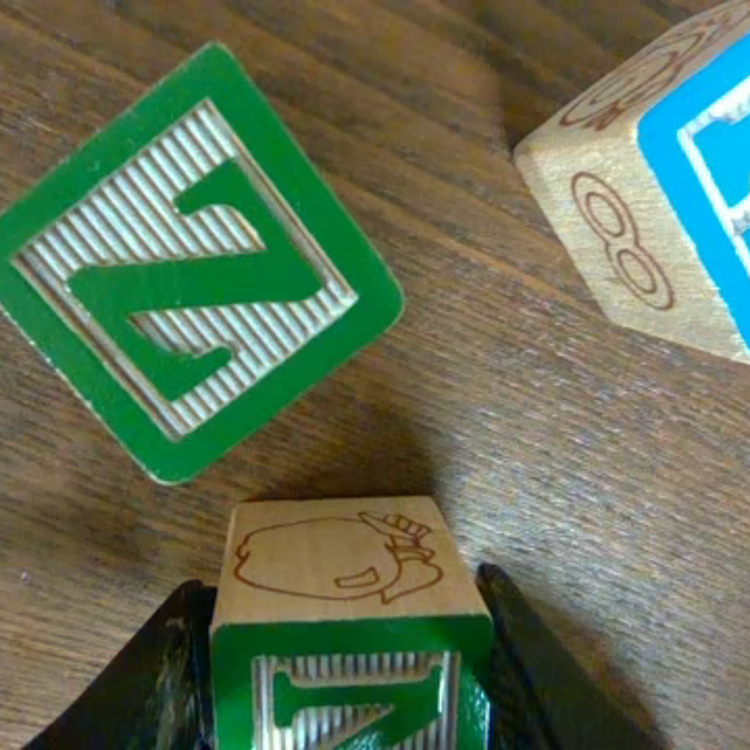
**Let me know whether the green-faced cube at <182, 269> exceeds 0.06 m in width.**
Nope.

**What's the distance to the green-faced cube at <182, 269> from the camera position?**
0.062 m.

